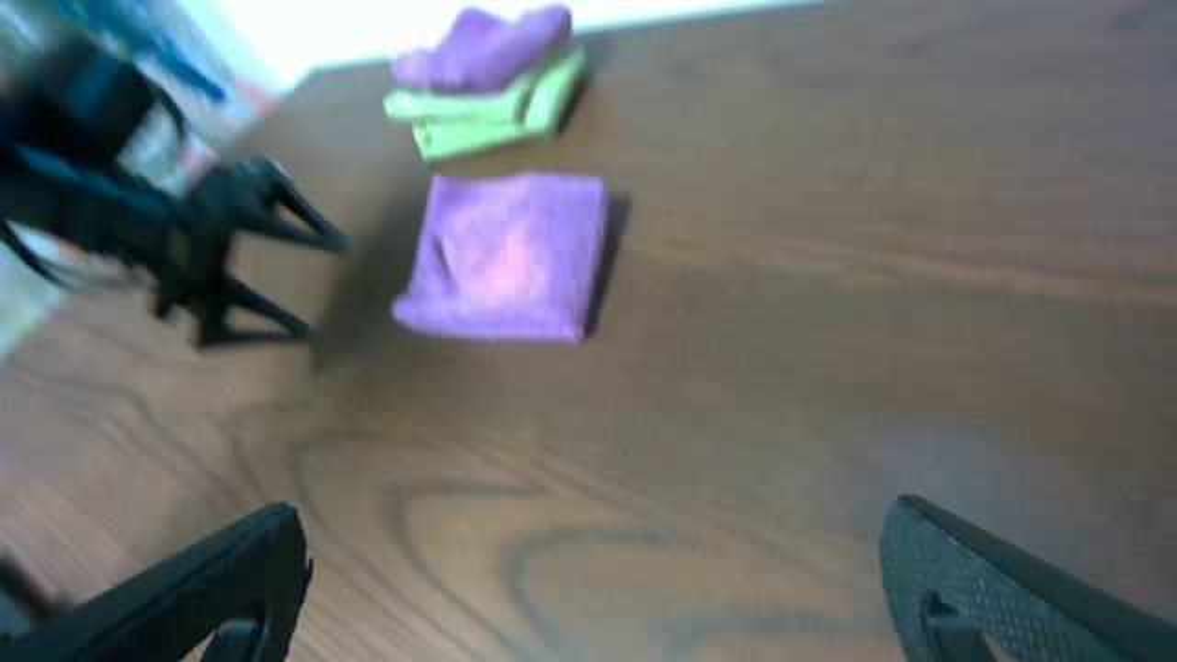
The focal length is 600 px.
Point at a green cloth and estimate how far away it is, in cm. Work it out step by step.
Location: (468, 125)
Edge pixels: (415, 127), (574, 90)
Span in the image = sqrt((574 - 415)^2 + (127 - 90)^2) = 163 px
Real span ≈ 16.7 cm
Depth = focal length * real span / span in the image = 600 * 16.7 / 163 = 61.5 cm
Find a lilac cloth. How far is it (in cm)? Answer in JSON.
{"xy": [512, 232], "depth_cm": 43.2}
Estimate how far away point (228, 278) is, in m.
0.442
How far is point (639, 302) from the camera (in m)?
0.404
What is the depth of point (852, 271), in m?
0.356
